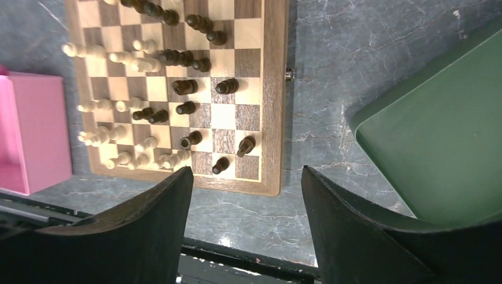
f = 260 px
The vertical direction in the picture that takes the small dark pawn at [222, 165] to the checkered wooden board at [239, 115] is up.
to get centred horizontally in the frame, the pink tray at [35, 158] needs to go right.
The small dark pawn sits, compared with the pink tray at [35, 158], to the right in the photo.
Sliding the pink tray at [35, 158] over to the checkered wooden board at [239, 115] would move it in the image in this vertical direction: up.
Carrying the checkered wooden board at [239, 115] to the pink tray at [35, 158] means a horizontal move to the left in the frame.
